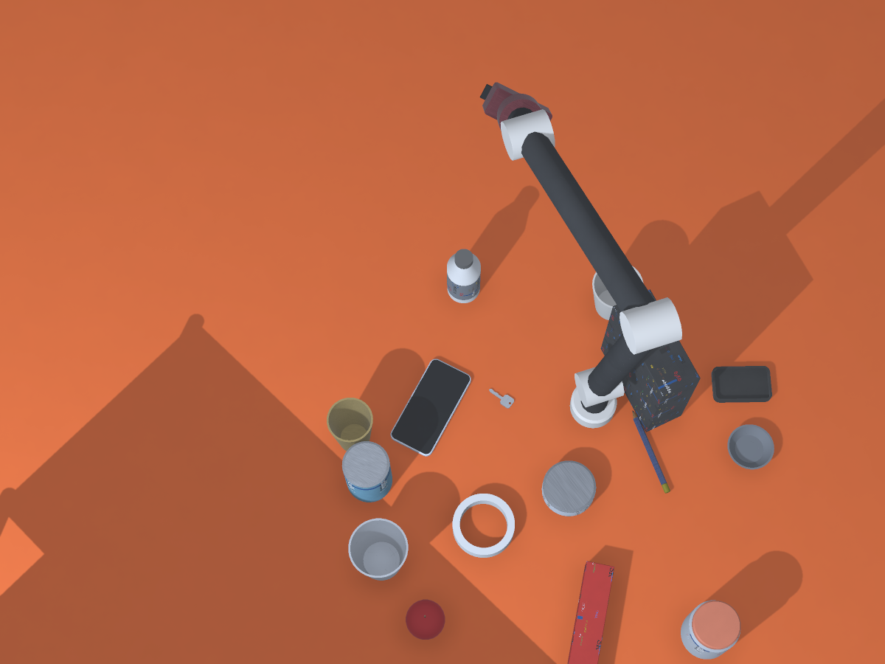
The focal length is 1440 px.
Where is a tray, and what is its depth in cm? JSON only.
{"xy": [741, 384], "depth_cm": 237.9}
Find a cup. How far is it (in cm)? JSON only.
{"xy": [349, 422], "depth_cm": 235.1}
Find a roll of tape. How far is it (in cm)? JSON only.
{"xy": [488, 501], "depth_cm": 229.7}
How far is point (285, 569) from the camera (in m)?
2.286
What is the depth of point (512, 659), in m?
2.235
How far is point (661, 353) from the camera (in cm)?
218.8
